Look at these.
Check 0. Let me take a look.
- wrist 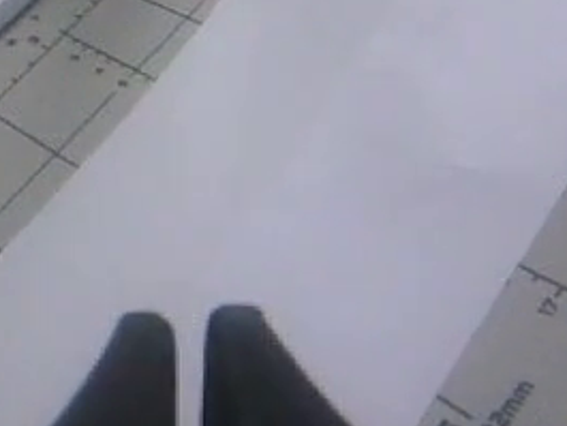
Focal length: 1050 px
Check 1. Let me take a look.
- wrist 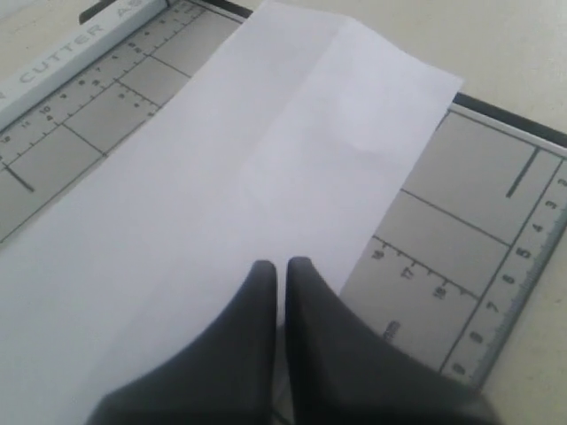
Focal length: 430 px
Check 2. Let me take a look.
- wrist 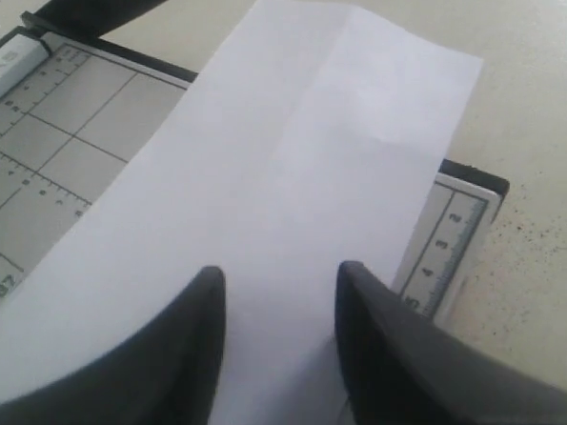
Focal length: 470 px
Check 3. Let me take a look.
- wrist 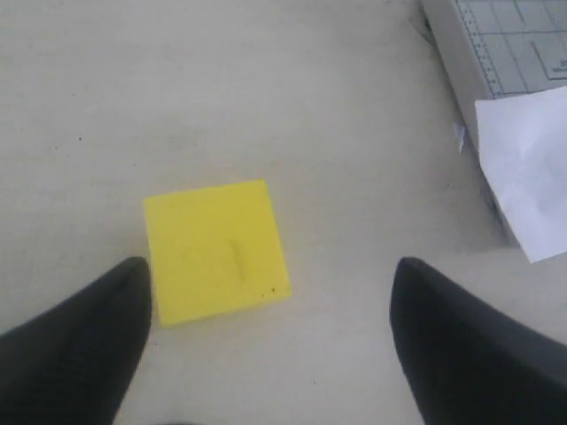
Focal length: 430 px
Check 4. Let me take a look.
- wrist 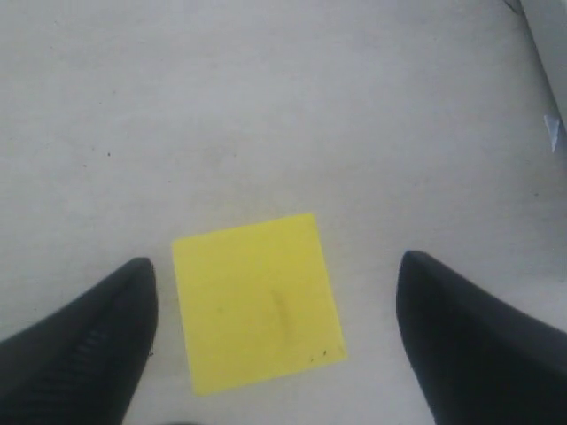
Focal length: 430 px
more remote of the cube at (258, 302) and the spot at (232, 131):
the spot at (232, 131)
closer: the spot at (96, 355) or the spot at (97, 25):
the spot at (96, 355)
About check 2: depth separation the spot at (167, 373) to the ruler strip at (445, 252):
6.9cm
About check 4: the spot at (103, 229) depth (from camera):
23.2cm
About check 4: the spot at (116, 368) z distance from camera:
8.4cm
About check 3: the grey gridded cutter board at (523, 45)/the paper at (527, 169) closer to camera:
the paper
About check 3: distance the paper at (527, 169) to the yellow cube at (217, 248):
20.2cm
